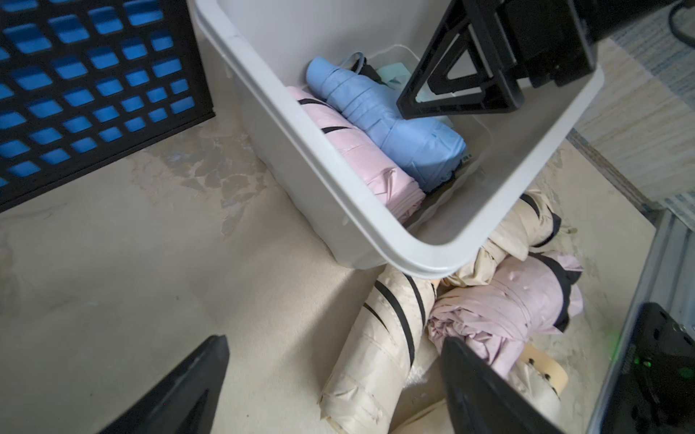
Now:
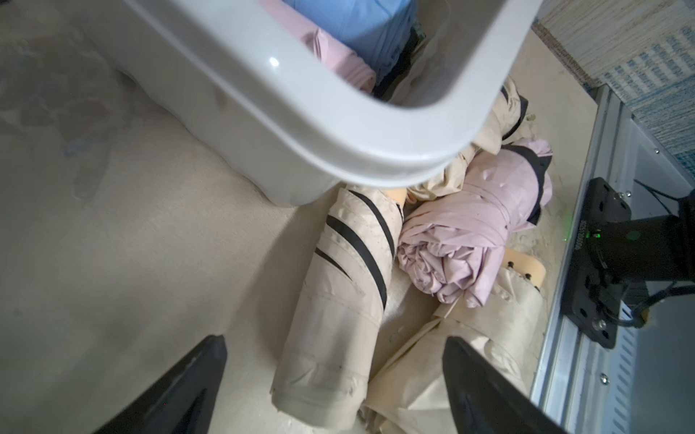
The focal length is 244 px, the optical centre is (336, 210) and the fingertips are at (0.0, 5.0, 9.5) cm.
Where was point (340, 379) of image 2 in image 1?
[371, 405]
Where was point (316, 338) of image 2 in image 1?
[358, 368]
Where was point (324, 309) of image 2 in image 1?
[366, 348]
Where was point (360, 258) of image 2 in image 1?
[397, 318]
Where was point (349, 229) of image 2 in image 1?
[391, 295]
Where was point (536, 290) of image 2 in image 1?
[553, 392]
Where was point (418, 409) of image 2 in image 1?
out of view
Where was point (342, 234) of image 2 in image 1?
[386, 297]
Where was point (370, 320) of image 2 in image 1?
[398, 369]
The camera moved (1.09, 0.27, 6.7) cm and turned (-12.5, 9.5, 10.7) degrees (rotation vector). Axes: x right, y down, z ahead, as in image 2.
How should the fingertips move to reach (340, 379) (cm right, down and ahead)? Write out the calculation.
Same point in image 1: (371, 405)
Lens distortion: small
Corrected for the turn = (371, 405) rotated by (12.5, -9.5, -10.7) degrees = (354, 323)
Disparity in y = 323 - 379 = -56 px
Pixels from centre = 323 - 210 = 113 px
Depth = (focal length * move down - pixels from centre * move ahead) / disparity = (244 * 0.27 - 113 * 6.7) / (-56) = (65.88 - 757.1) / (-56) = -691.22 / (-56) = 12.3 cm
Right of the camera ≈ 0.2 cm
Down from the camera ≈ 8.0 cm
From the fingertips = (right, down, depth) - fingertips = (0.2, 8.0, 12.3) - (0.0, 5.0, 9.5) = (0.2, 3.0, 2.8) cm
Is that point where the fingertips would close? no
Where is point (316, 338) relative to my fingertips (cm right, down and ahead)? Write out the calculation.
Same point in image 1: (358, 368)
Lens distortion: small, but non-square pixels can throw off triangulation
Depth by eye ≈ 12.0 cm
Right of the camera ≈ -1.0 cm
Down from the camera ≈ 5.9 cm
From the fingertips = (right, down, depth) - fingertips = (-1.0, 5.9, 12.0) - (0.0, 5.0, 9.5) = (-1.0, 0.9, 2.5) cm
Is that point where the fingertips would close? no
